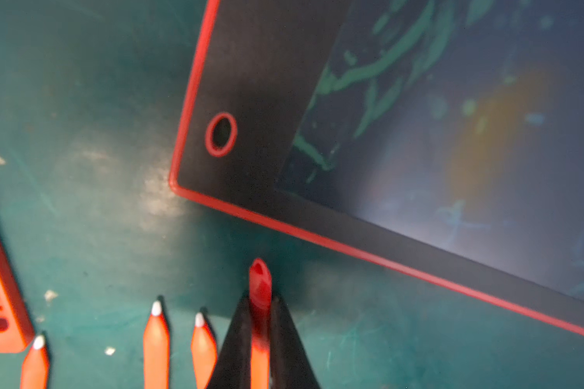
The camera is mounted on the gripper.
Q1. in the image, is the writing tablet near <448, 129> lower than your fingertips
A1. no

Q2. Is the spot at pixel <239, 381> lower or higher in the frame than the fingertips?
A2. lower

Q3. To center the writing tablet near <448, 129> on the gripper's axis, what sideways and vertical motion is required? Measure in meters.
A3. right: 0.052 m and up: 0.064 m

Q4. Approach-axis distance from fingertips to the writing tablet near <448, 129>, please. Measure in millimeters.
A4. 6 mm

